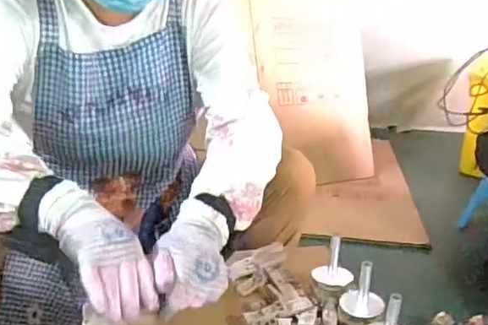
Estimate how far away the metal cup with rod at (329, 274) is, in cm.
80.5
